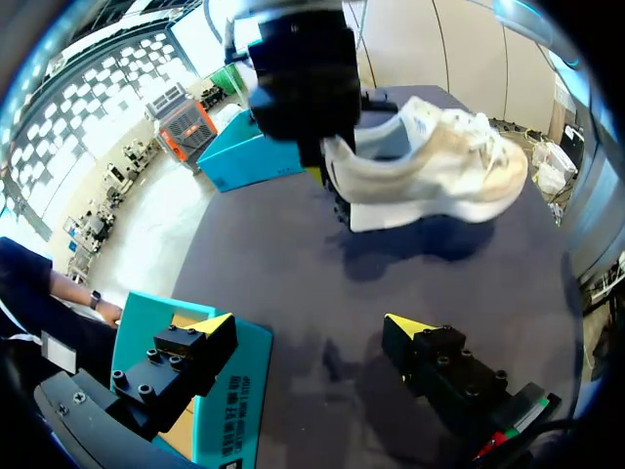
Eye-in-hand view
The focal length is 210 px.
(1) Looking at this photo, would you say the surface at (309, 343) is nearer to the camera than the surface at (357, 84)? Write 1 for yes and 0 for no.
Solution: 0
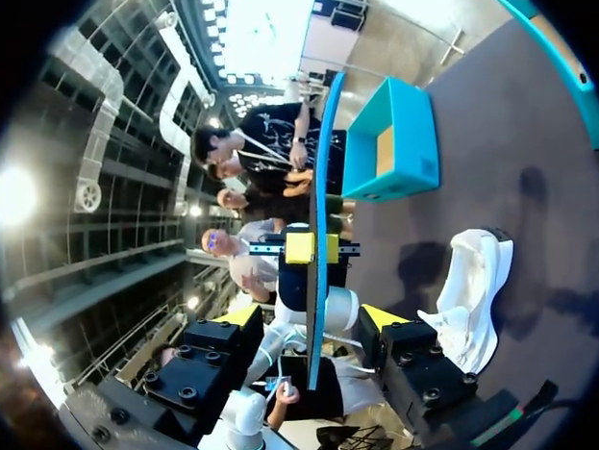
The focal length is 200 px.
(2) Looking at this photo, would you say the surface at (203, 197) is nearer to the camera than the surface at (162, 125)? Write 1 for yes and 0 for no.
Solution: 0
